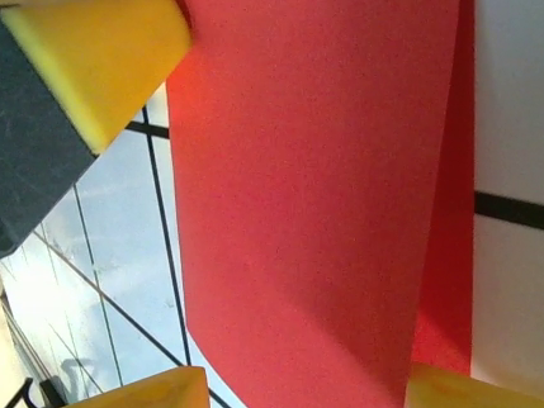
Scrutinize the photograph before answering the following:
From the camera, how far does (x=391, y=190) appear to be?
3.56 inches

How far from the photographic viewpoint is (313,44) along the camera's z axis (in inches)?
3.81

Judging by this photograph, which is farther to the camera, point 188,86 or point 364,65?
point 188,86

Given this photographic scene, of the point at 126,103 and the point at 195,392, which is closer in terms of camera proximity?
the point at 195,392

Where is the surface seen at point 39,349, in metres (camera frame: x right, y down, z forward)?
(-0.250, 0.156, 0.542)

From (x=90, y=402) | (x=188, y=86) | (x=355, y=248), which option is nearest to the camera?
(x=90, y=402)

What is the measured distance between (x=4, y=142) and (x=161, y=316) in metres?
0.12

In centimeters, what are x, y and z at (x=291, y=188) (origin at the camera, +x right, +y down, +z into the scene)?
(0.4, -0.4, 11.4)

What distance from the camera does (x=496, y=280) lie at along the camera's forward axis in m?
0.08

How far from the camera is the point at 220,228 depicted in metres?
0.14

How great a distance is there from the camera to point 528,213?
0.07 m

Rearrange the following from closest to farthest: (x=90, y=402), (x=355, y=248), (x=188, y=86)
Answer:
(x=90, y=402)
(x=355, y=248)
(x=188, y=86)

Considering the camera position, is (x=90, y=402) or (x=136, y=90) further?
(x=136, y=90)

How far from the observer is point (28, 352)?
0.63 meters

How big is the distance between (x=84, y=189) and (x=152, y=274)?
0.07 m

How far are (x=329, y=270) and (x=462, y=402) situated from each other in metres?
0.04

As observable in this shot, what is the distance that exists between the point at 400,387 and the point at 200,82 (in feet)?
0.29

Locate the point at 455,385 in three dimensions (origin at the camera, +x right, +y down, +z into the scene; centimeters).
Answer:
(2.9, 2.9, 7.7)

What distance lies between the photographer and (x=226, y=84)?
0.12m

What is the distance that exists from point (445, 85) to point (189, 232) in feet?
0.34

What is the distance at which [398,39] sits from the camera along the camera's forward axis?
81 mm

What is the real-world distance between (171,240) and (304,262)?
0.08m

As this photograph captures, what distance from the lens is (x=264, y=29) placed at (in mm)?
106
